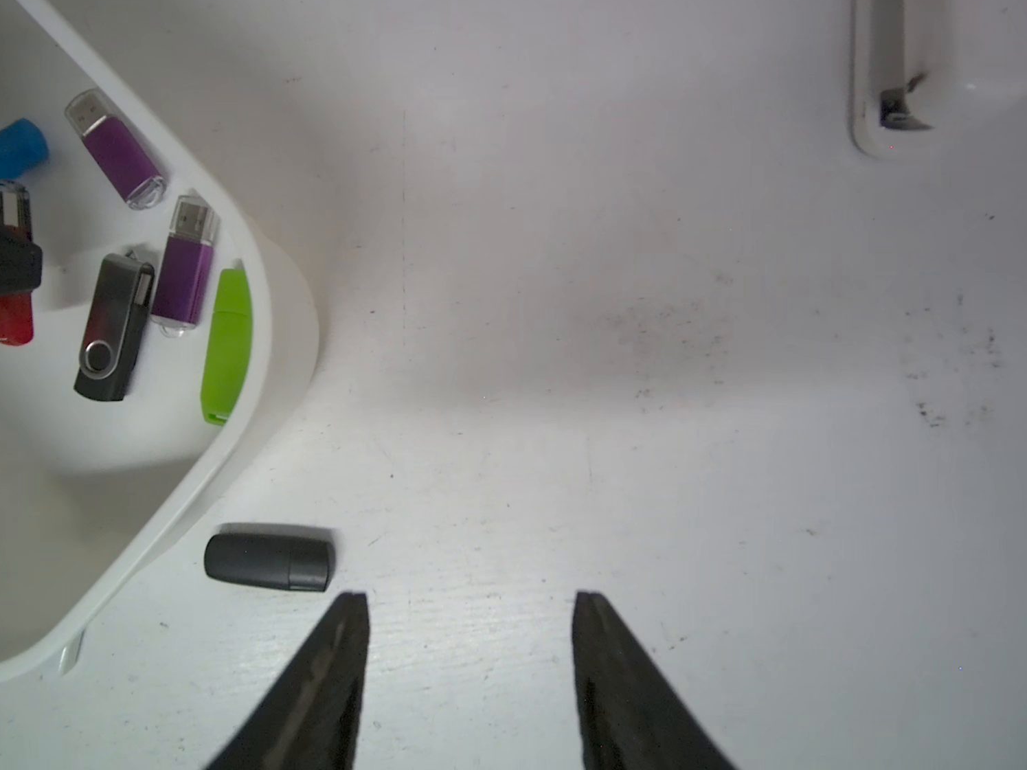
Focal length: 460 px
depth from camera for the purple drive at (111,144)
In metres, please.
0.191
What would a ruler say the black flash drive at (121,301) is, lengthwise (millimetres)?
56
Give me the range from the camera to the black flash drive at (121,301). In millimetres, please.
186
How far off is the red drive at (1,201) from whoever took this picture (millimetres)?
177
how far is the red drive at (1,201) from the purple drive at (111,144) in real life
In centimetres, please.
4.4
